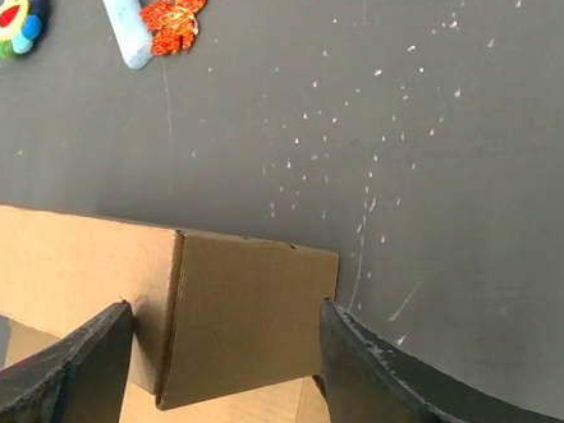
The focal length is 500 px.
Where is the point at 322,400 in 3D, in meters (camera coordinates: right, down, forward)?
(0.016, 0.077, 0.200)

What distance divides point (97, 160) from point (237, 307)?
0.686 feet

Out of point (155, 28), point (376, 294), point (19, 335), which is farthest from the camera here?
point (19, 335)

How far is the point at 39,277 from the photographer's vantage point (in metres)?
0.179

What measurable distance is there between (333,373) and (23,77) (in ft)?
1.273

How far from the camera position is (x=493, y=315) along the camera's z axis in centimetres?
17.7

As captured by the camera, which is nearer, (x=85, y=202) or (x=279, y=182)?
(x=279, y=182)

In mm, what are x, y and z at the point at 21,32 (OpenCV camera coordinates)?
(-208, -143, 390)

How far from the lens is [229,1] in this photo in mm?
282

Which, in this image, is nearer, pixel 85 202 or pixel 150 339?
pixel 150 339

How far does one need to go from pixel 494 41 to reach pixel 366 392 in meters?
0.152

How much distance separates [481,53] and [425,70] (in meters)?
0.021

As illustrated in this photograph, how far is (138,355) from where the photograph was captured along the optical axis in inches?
5.50

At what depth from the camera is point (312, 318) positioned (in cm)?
19.6

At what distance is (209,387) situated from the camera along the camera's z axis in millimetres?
149

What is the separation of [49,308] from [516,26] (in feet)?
0.653

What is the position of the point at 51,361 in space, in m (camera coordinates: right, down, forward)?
(-0.045, 0.029, 0.092)

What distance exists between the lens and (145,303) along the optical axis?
14.1 centimetres

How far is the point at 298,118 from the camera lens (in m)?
0.240

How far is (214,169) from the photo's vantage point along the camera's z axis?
10.39 inches

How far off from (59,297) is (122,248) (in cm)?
4.2

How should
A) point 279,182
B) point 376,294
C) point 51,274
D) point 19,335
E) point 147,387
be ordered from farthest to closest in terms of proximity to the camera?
1. point 19,335
2. point 279,182
3. point 376,294
4. point 51,274
5. point 147,387
